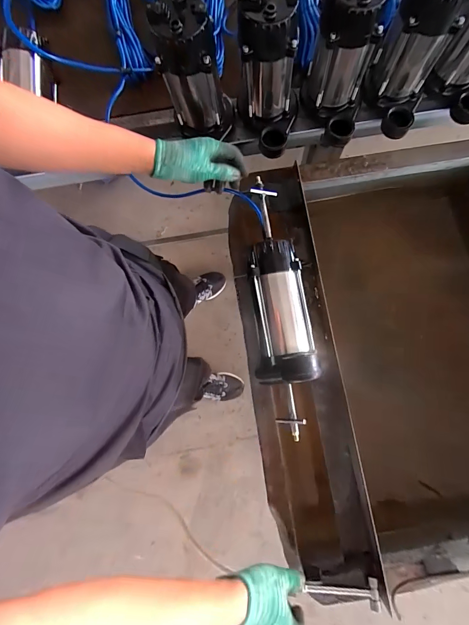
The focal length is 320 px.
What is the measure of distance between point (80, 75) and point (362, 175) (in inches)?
24.70

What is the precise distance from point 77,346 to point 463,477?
0.829 meters

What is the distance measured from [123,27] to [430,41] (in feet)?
1.998

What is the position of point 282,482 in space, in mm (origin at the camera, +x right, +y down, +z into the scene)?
(87, 293, 590)

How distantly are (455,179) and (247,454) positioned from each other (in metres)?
1.185

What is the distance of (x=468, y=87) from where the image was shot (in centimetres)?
58.1

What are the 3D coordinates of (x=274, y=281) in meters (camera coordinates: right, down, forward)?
(0.068, -0.056, 0.526)

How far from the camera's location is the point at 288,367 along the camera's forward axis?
44.7cm

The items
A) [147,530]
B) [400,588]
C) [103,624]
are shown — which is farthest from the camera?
[147,530]

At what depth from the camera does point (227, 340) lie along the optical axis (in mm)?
1426

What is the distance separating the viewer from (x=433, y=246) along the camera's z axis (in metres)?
0.756

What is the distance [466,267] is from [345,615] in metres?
1.356

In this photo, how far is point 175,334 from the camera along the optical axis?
19.18 inches

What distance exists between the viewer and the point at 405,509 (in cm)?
71.3

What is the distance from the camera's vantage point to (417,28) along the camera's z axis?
0.452 m

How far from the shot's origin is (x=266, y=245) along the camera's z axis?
52.6 centimetres

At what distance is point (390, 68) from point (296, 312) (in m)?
0.509

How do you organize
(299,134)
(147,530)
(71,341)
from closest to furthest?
(71,341) → (299,134) → (147,530)

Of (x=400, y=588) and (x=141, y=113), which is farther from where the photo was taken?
(x=141, y=113)

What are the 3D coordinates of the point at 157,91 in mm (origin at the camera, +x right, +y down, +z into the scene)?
(-170, -489, 669)

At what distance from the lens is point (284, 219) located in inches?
24.67

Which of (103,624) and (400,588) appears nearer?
(103,624)

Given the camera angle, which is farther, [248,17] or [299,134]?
[299,134]
